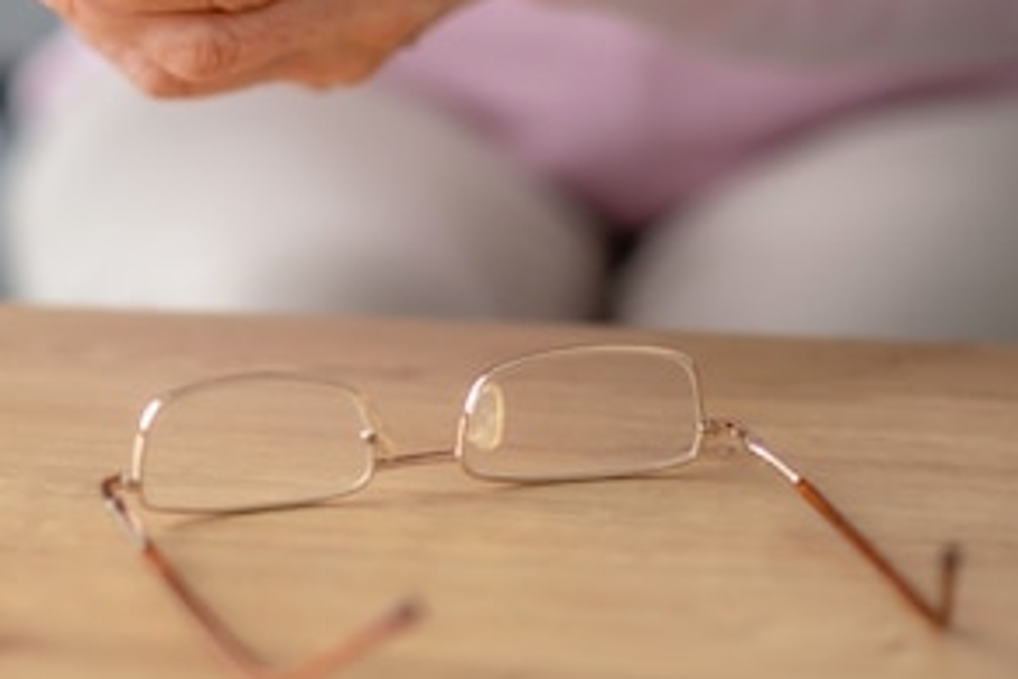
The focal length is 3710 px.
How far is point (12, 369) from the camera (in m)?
0.877
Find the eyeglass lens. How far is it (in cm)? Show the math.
Location: (253, 446)
Endpoints: (141, 456), (372, 432)
Apparent size = sqrt((372 - 141)**2 + (456 - 432)**2) = 232 px
Actual size ~ 5.2 cm
Distance = focal length * actual size / apparent size = 3710 * 5.2 / 232 = 83.2 cm
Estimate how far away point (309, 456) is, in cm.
82.6
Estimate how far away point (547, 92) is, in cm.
114.1
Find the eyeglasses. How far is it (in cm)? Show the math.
Location: (488, 446)
Endpoints: (103, 481), (949, 544)
Apparent size = sqrt((949 - 103)**2 + (544 - 481)**2) = 848 px
Actual size ~ 19.1 cm
Distance = focal length * actual size / apparent size = 3710 * 19.1 / 848 = 83.6 cm
